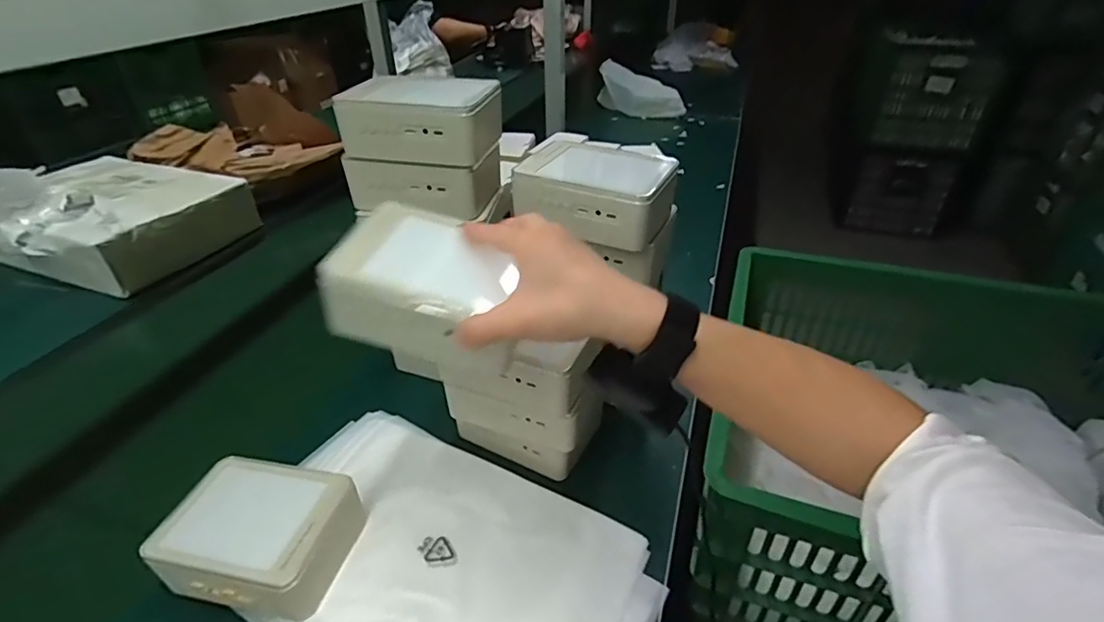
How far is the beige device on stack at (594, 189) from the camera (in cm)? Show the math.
Endpoints: (512, 180), (672, 206)
Physical size: about 15.8 cm
Size in pixels = sqrt((672 - 512)^2 + (206 - 180)^2) = 162 px
Focal length: about 540 px
Distance from the camera = focal length * physical size / size in pixels = 540 * 15.8 / 162 = 52.7 cm
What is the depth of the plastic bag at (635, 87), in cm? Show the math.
Endpoints: (599, 71), (686, 110)
Physical size: about 28.5 cm
Size in pixels = sqrt((686 - 599)^2 + (110 - 71)^2) = 95 px
Distance from the camera = focal length * physical size / size in pixels = 540 * 28.5 / 95 = 162.0 cm
